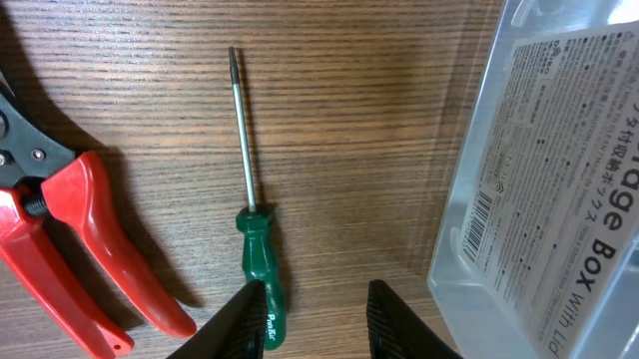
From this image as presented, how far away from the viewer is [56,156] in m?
0.119

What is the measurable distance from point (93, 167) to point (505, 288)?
0.149 metres

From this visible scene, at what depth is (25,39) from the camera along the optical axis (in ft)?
0.383

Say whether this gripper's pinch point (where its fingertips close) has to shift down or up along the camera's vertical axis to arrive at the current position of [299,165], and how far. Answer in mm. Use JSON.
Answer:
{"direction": "up", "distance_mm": 41}

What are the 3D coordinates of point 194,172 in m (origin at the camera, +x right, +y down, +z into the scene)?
(-0.054, -0.004, 0.139)

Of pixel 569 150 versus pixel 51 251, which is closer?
pixel 569 150

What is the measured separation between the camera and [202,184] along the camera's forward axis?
0.142m

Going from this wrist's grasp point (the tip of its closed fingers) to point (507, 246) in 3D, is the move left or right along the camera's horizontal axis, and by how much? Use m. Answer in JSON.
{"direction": "right", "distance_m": 0.058}

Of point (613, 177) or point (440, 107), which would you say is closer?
point (613, 177)

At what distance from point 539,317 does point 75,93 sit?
170 mm

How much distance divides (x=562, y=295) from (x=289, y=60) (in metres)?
0.114

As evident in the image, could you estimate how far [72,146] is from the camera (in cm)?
13.0

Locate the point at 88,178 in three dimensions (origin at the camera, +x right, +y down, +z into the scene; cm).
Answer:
(-8.8, -0.1, 12.1)

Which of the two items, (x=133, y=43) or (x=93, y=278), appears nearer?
(x=133, y=43)

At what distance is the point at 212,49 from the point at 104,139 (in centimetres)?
5.8

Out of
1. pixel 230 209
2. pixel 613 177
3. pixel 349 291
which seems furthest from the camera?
pixel 349 291

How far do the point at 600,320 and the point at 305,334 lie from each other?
142 millimetres

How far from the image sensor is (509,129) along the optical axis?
104mm

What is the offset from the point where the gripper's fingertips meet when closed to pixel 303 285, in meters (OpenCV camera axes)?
(-0.008, 0.020, 0.070)

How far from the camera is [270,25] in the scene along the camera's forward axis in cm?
12.3

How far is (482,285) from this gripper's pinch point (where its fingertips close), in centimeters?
5.8

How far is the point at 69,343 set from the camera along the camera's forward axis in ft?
0.541

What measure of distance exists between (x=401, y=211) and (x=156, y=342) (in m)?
0.145

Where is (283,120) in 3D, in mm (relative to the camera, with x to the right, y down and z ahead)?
(-16, -25, 135)

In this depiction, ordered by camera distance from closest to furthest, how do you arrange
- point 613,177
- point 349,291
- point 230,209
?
point 613,177
point 230,209
point 349,291

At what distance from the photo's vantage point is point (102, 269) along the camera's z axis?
15.2 cm

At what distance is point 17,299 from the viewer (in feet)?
0.504
